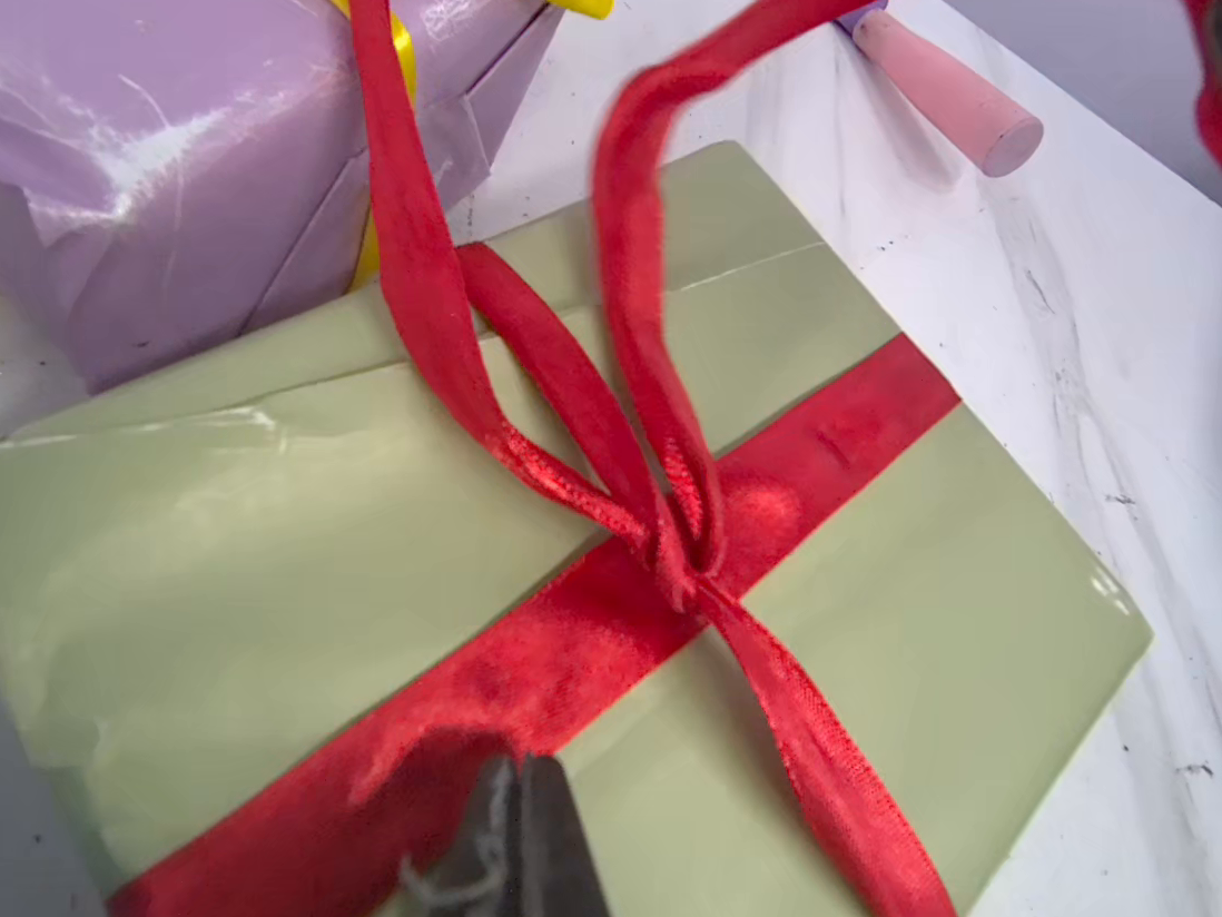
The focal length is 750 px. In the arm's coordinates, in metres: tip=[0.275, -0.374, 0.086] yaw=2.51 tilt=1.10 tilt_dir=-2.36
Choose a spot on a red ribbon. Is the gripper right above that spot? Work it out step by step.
Red ribbon: pixel (239, 910)
Where the gripper would land: (523, 804)
Gap right in the picture: about -0.033 m
Gap up in the picture: about -0.011 m
Picture right, in the arm's axes = (cos(yaw), sin(yaw)) = (cos(2.51), sin(2.51)) = (-0.807, 0.590)
Picture up, in the arm's axes = (-sin(yaw), cos(yaw)) = (-0.590, -0.807)
Move = gap right * picture right + gap up * picture up = -0.033 * (-0.807, 0.590) + (-0.011) * (-0.590, -0.807) = (0.033, -0.011) m
New position = tip + move = (0.275, -0.374) + (0.033, -0.011) = (0.308, -0.385) m
Length of the move = sqrt(0.033^2 + (-0.011)^2) = 0.035 m
Lined up (within 0.02 m)? 0.035 >= 0.02, so no
